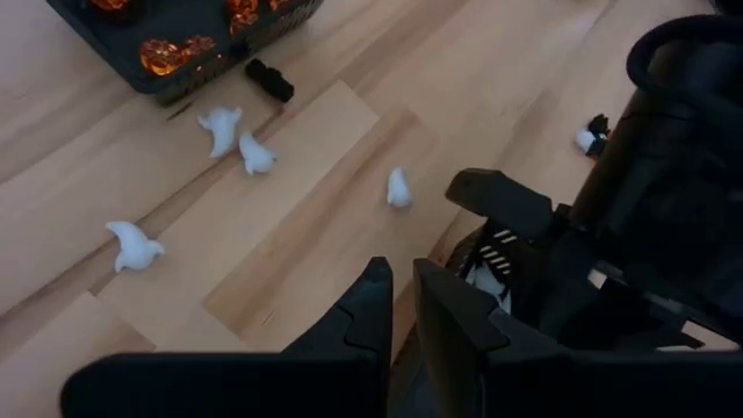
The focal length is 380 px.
**If you stood where the camera is, facing the same way, which way, left or right, would you turn your head to look straight at the orange rounded decoration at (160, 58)?**
left

**Using screen coordinates where y increases downward, is the dy needed to move a cursor from the orange rounded decoration to the white ghost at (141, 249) negative or positive?**
positive

**Would turning the camera right swing it away from or toward the orange rounded decoration?**
away from

